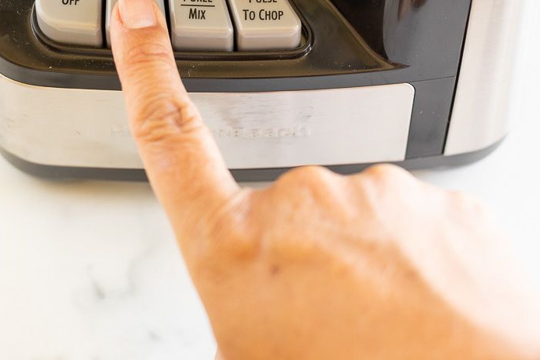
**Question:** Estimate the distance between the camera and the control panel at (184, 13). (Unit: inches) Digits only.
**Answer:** 20.7

